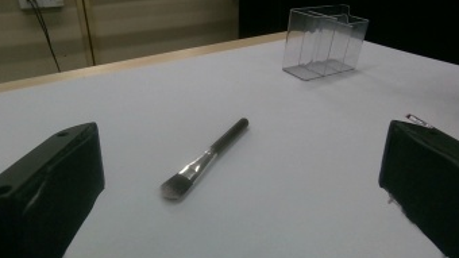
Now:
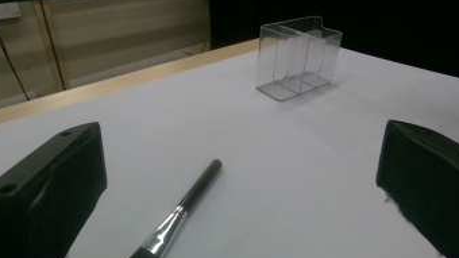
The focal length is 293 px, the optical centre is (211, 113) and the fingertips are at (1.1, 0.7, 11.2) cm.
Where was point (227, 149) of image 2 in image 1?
[253, 113]
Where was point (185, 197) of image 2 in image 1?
[216, 143]
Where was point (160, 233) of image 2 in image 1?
[194, 166]
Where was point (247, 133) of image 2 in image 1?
[272, 103]
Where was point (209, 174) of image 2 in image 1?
[237, 129]
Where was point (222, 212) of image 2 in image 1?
[247, 159]
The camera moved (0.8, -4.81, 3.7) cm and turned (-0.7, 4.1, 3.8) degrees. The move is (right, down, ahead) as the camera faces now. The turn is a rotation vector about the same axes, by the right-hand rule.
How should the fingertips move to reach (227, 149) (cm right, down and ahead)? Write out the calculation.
Match in image 1: (253, 113)
Lens distortion: small
Corrected for the turn = (253, 113) rotated by (0.7, -4.1, -3.8) degrees = (232, 107)
Parallax in y = 107 − 149 = -42 px
Pixels from centre = 107 − 113 = -6 px
Depth = (focal length × move down − pixels from centre × move ahead) / parallax = (293 × (-4.81) − (-6) × 3.7) / (-42) = (-1409.33 − (-22.2)) / (-42) = -1387.13 / (-42) = 33.0 cm
Right of the camera = (x − centre x) × depth / focal length = (227 − 211) × 33.0 / 293 = 1.8 cm
Down from the camera = (y − centre y) × depth / focal length = (149 − 113) × 33.0 / 293 = 4.1 cm
From the fingertips = (right, down, depth) − fingertips = (1.8, 4.1, 33.0) − (1.1, 0.7, 11.2) = (0.7, 3.4, 21.8) cm
Would the fingertips close on that exact spot? no
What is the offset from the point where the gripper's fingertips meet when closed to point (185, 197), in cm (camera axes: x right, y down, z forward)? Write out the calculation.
Match in image 1: (216, 143)
Lens distortion: small
Corrected for the turn = (216, 143) rotated by (0.7, -4.1, -3.8) degrees = (197, 140)
Parallax in y = 140 − 197 = -57 px
Pixels from centre = 140 − 113 = 27 px
Depth = (focal length × move down − pixels from centre × move ahead) / parallax = (293 × (-4.81) − 27 × 3.7) / (-57) = (-1409.33 − 99.9) / (-57) = -1509.23 / (-57) = 26.5 cm
Right of the camera = (x − centre x) × depth / focal length = (185 − 211) × 26.5 / 293 = -2.4 cm
Down from the camera = (y − centre y) × depth / focal length = (197 − 113) × 26.5 / 293 = 7.6 cm
From the fingertips = (right, down, depth) − fingertips = (-2.4, 7.6, 26.5) − (1.1, 0.7, 11.2) = (-3.5, 6.9, 15.3) cm
Would the fingertips close on that exact spot? no
